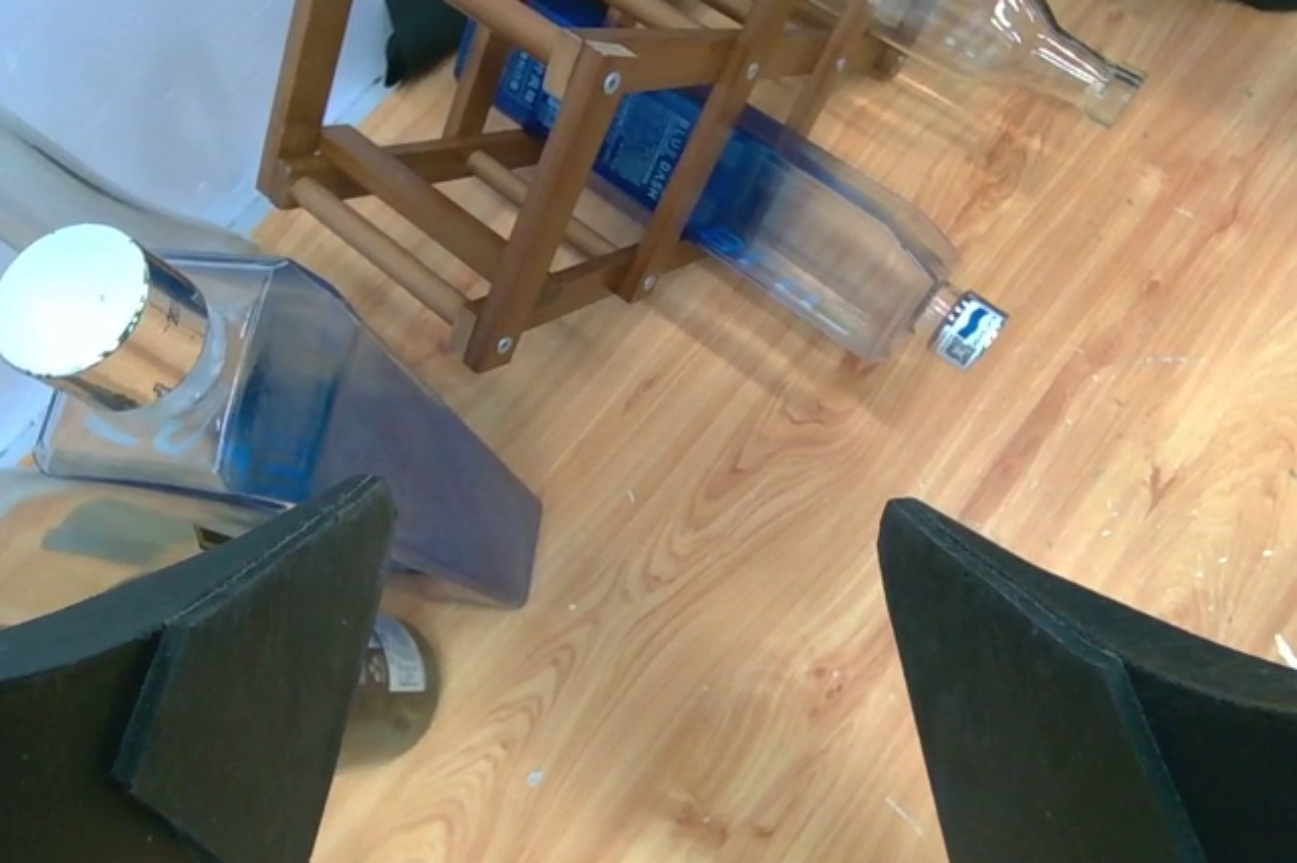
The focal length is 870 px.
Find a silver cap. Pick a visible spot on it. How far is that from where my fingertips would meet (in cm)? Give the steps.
Where the fingertips would meet: pixel (632, 507), depth: about 14.9 cm
Silver cap: pixel (101, 323), depth: about 16.8 cm
Ahead = object depth - fingertip depth = 16.8 - 14.9 = 1.9 cm
Right of the fingertips: about -10.3 cm
Down from the fingertips: about -3.3 cm
Total distance = sqrt(ahead^2 + right^2 + down^2) = sqrt(1.9^2 + (-10.3)^2 + (-3.3)^2) = 11.0 cm
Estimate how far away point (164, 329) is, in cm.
17.6
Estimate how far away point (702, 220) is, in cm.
41.7
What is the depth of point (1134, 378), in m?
0.455
